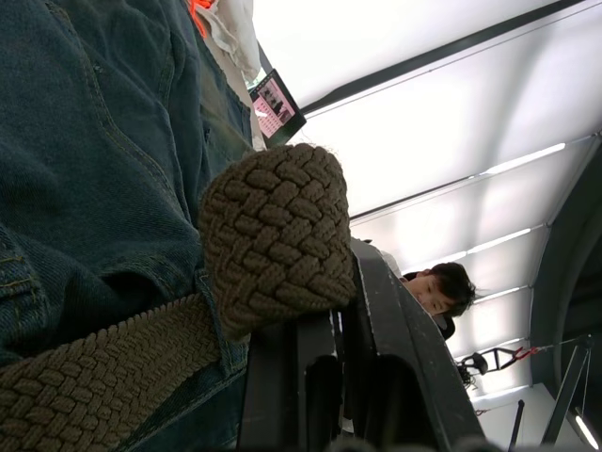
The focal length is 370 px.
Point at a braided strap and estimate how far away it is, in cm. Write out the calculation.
Pixel: (275, 217)
Edges: (260, 153), (297, 314)
Span in the image = sqrt((297 - 260)**2 + (314 - 153)**2) = 165 px
Physical span ~ 3.1 cm
Depth = focal length * physical span / span in the image = 370 * 3.1 / 165 = 7.0 cm
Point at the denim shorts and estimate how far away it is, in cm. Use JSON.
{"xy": [122, 115], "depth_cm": 23.7}
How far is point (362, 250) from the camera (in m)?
0.082
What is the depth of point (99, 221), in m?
0.186
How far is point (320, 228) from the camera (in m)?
0.069
